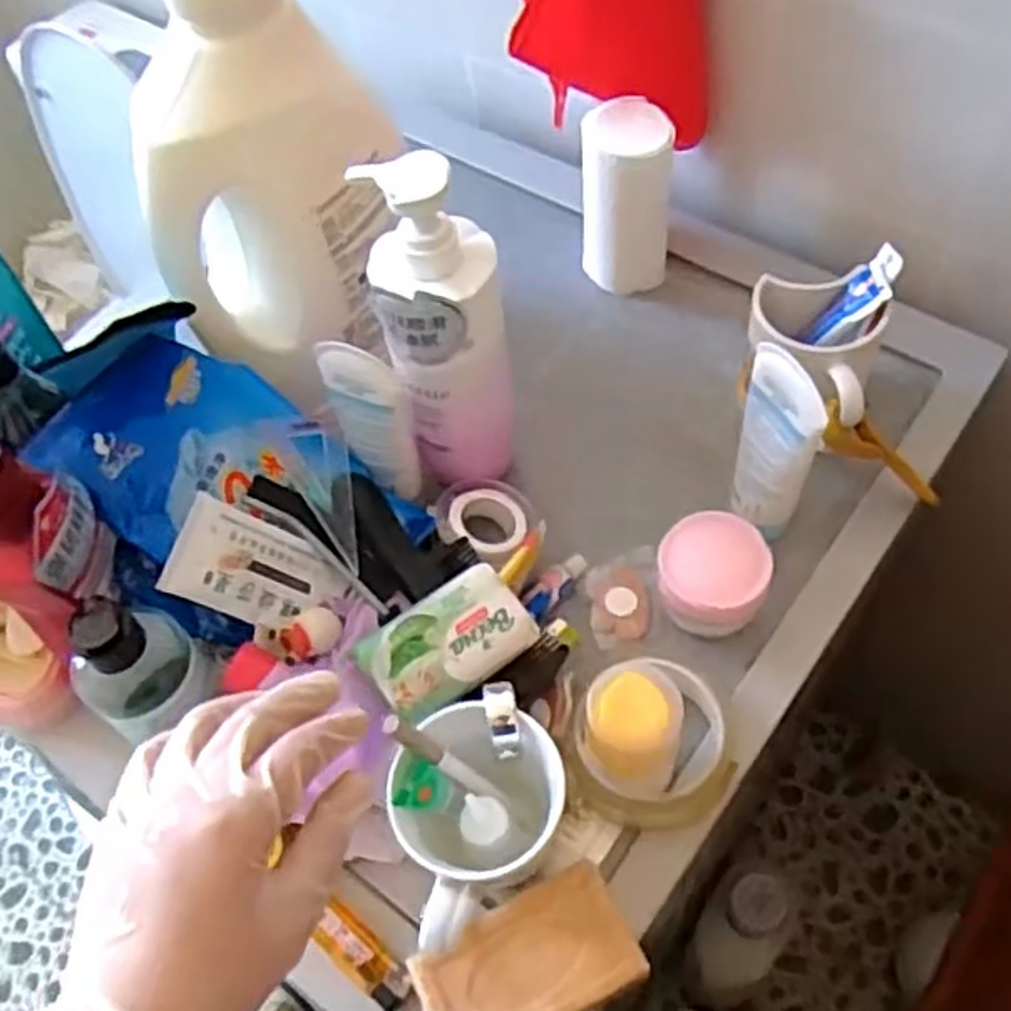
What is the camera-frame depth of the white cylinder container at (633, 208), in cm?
70.5
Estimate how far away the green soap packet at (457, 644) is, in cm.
51.4
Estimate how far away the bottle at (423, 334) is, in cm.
56.5
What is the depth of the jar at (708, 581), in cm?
56.8
